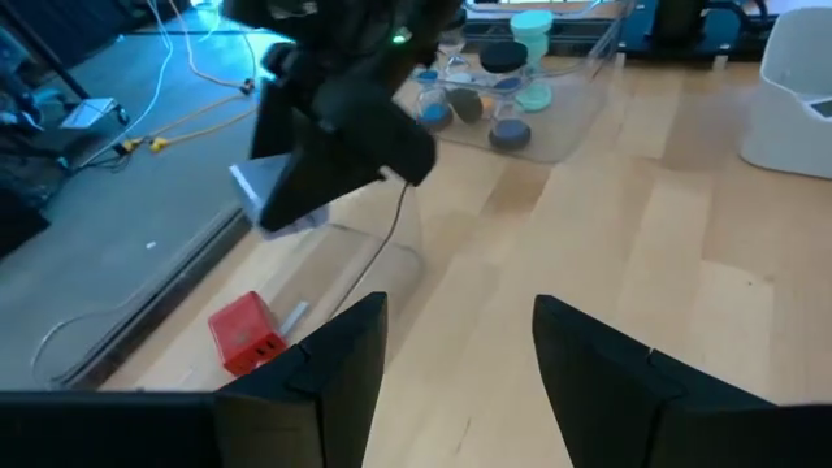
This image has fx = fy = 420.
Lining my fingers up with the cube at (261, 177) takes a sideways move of 11.5 centimeters left.
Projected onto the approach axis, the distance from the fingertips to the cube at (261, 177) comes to 17.6 centimeters.
